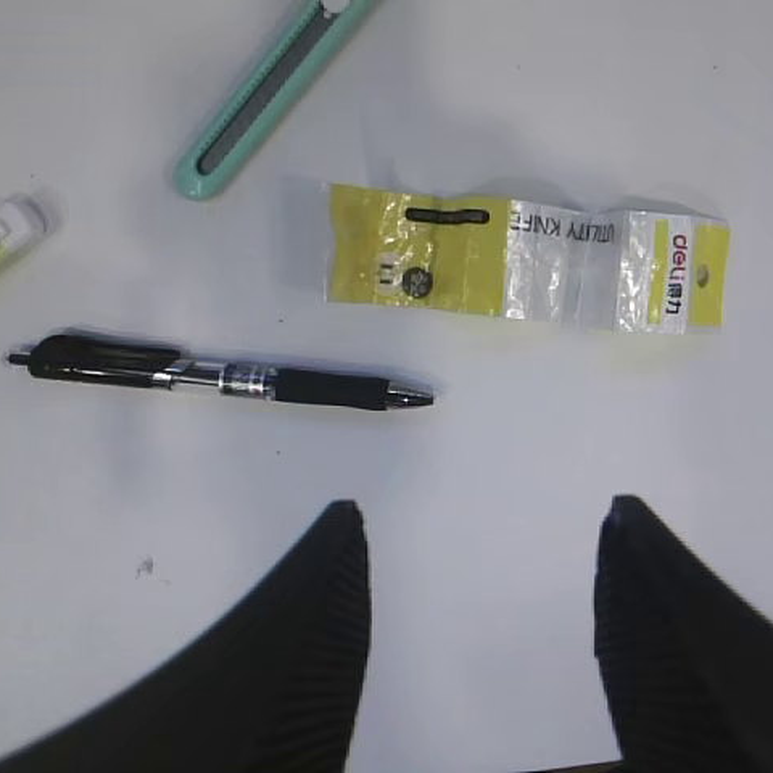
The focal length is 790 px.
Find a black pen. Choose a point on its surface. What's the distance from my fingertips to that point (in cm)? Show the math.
Where the fingertips would meet: at (476, 522), depth ≈ 12.1 cm
Black pen: at (82, 358), depth ≈ 27.1 cm
Forward = object depth - fingertip depth = 27.1 - 12.1 = 15.0 cm
Right of the fingertips ≈ -13.5 cm
Down from the fingertips ≈ -2.5 cm
Total distance = sqrt(forward^2 + right^2 + down^2) = sqrt(15.0^2 + (-13.5)^2 + (-2.5)^2) = 20.3 cm
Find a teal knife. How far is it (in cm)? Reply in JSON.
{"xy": [253, 111], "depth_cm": 26.3}
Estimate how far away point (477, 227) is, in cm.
25.6
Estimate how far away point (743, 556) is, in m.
0.28
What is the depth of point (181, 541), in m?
0.29
